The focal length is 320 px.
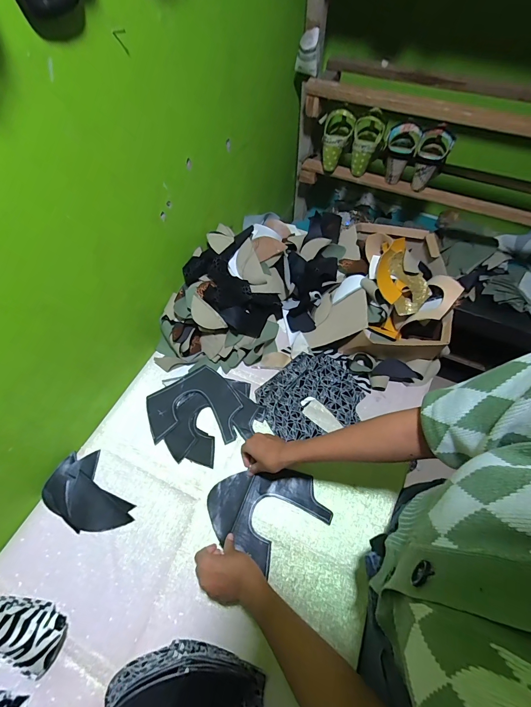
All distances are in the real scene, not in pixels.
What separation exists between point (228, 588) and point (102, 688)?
0.826ft

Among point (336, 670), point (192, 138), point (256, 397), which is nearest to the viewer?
point (336, 670)

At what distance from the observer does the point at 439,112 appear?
0.763m

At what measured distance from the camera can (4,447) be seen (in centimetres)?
48.9

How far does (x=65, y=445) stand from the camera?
2.021 ft

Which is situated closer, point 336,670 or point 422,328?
point 336,670

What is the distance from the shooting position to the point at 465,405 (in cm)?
32.7

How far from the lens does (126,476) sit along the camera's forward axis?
2.057 ft

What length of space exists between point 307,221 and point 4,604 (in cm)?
128.0

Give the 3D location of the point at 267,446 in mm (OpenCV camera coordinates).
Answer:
(3, 161, 554)

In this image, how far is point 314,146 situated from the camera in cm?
103.0

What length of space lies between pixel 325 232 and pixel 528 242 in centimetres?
80.1

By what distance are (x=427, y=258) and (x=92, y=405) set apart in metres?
0.829

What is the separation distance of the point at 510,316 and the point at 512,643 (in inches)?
40.74

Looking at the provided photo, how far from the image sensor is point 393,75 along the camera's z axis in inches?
34.36

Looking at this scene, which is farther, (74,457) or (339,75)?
(339,75)

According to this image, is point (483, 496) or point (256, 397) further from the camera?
point (256, 397)

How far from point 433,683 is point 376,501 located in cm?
41.8

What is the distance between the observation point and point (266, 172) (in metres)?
1.075

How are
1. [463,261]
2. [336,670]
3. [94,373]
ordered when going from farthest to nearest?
[463,261] > [94,373] > [336,670]

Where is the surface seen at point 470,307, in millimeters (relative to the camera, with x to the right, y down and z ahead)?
(641, -142, 998)

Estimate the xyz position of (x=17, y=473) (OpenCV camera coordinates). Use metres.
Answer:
(-0.409, 0.198, 0.527)

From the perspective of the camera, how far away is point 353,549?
22.17 inches
